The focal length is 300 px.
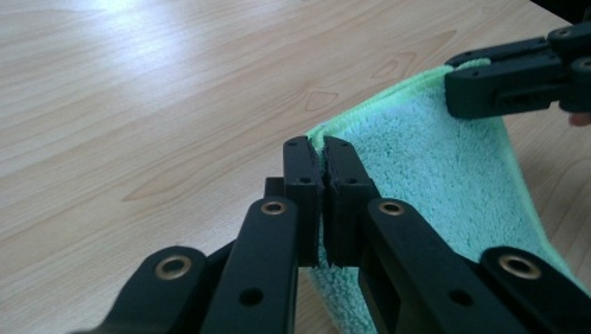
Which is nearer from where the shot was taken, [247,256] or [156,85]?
[247,256]

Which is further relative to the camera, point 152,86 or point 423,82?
point 152,86

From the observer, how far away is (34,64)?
0.653 feet

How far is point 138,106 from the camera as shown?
0.193 meters

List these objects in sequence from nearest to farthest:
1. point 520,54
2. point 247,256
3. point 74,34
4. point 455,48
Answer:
1. point 247,256
2. point 520,54
3. point 74,34
4. point 455,48

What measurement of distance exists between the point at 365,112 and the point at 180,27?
0.193 m

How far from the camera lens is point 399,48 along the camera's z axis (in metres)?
0.271

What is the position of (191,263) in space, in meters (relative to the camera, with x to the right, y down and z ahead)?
(-0.021, 0.020, 0.062)

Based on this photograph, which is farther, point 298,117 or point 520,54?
point 298,117

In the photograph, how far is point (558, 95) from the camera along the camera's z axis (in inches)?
4.71

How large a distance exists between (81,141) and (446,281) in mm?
197

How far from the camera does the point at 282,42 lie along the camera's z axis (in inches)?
9.85

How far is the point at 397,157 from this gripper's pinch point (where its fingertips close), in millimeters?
38

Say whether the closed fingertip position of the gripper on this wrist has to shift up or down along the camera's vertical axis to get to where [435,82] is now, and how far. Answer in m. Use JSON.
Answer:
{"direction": "up", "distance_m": 0.039}

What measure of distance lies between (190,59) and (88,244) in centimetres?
14.3

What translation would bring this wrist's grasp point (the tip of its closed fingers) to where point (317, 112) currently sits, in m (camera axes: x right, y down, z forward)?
(0.005, -0.041, 0.102)

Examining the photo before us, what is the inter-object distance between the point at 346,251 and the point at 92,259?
126 millimetres

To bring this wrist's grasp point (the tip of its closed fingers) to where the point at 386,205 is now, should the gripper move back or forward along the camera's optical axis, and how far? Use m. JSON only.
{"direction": "back", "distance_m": 0.036}

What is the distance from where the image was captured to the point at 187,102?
0.201 metres

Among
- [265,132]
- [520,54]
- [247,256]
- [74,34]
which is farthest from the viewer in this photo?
[74,34]

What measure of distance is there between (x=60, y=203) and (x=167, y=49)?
13.1 cm

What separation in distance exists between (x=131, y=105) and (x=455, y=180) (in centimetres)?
19.3

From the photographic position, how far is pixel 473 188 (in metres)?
0.144

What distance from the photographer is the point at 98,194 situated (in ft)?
0.522

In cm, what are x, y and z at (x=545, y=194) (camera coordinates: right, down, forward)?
(17.1, 1.9, 20.5)

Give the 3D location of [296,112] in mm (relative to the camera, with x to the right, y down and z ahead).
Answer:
(0, -38, 211)

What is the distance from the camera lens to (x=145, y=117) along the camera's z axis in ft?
0.623
